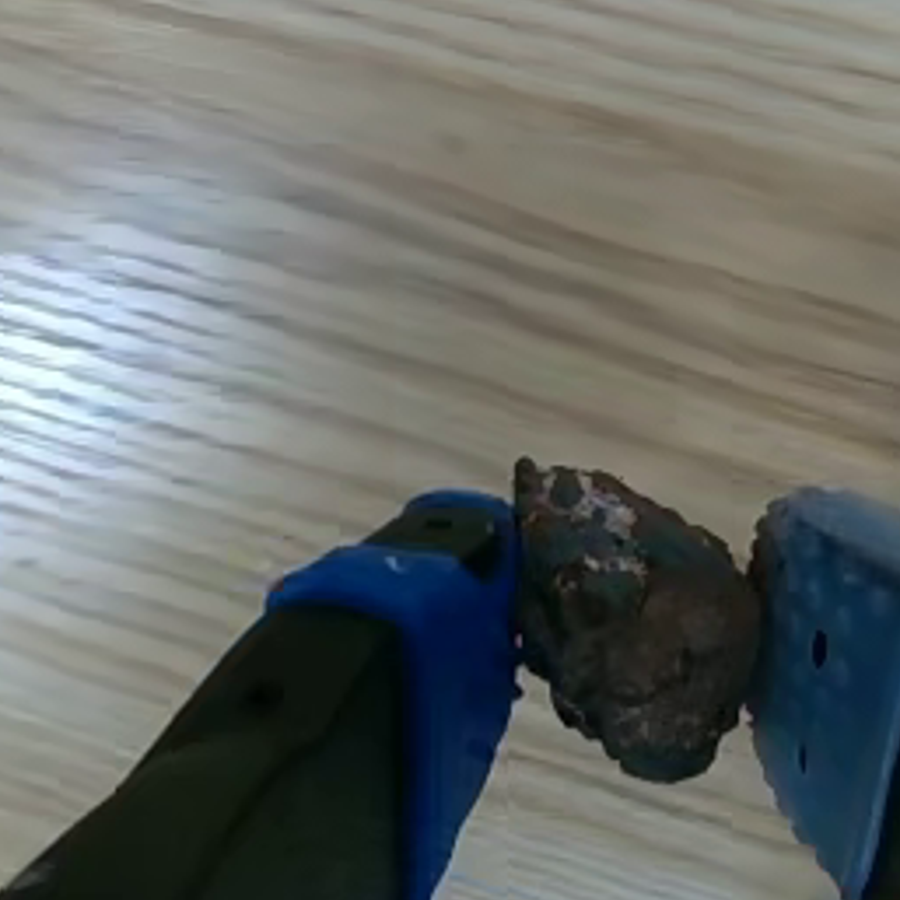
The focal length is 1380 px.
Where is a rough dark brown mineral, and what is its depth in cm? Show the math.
Location: (635, 607)
Edges: (637, 492), (637, 775)
Size in pixels = 775 - 492 = 283 px
True size ~ 2.8 cm
Distance from the camera = focal length * true size / size in pixels = 1380 * 2.8 / 283 = 13.7 cm
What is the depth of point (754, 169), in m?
0.121
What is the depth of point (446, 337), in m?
0.137
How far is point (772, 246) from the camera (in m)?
0.124
